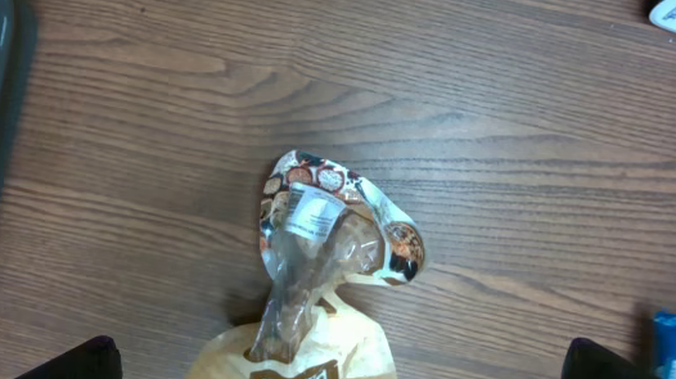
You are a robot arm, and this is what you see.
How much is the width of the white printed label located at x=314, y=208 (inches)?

The white printed label located at x=314, y=208 has a width of 1.3 inches.

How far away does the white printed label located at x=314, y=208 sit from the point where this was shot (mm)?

The white printed label located at x=314, y=208 is at a depth of 290 millimeters.

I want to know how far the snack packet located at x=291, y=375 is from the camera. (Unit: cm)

The camera is separated from the snack packet located at x=291, y=375 by 28.9 centimeters.

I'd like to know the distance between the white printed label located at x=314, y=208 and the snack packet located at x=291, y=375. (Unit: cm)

The direct distance between the white printed label located at x=314, y=208 and the snack packet located at x=291, y=375 works out to 11.7 centimeters.

